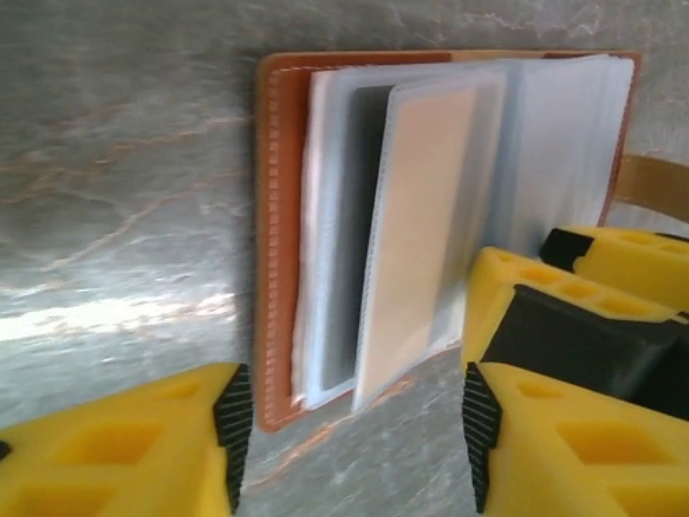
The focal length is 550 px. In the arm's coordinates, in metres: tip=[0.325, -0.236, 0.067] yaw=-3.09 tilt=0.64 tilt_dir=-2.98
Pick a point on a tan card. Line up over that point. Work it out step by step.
Tan card: at (429, 219)
Going straight down, the gripper lands at: (224, 260)
Error right in the picture ≈ 0.055 m
Error up in the picture ≈ 0.000 m
Picture right, in the arm's axes = (cos(yaw), sin(yaw)) = (cos(-3.09), sin(-3.09)) = (-0.999, -0.052)
Picture up, in the arm's axes = (-sin(yaw), cos(yaw)) = (0.052, -0.999)
Move = error right * picture right + error up * picture up = 0.055 * (-0.999, -0.052) + 0.000 * (0.052, -0.999) = (-0.055, -0.003) m
New position = tip + move = (0.325, -0.236) + (-0.055, -0.003) = (0.270, -0.239) m
Distance to move = sqrt((-0.055)^2 + (-0.003)^2) = 0.055 m
Lined up before the move (within 0.02 m)? 0.055 >= 0.02, so no
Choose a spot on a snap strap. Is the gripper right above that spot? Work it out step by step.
Snap strap: at (684, 196)
Going straight down, the gripper lands at: (224, 260)
Error right in the picture ≈ 0.167 m
Error up in the picture ≈ -0.017 m, after correcting for the viewing angle (in raw pixels, the point is above the landing spot)
Picture right, in the arm's axes = (cos(yaw), sin(yaw)) = (cos(-3.09), sin(-3.09)) = (-0.999, -0.052)
Picture up, in the arm's axes = (-sin(yaw), cos(yaw)) = (0.052, -0.999)
Move = error right * picture right + error up * picture up = 0.167 * (-0.999, -0.052) + (-0.017) * (0.052, -0.999) = (-0.168, 0.008) m
New position = tip + move = (0.325, -0.236) + (-0.168, 0.008) = (0.157, -0.228) m
Distance to move = sqrt((-0.168)^2 + 0.008^2) = 0.168 m
Lined up (within 0.02 m)? 0.168 >= 0.02, so no
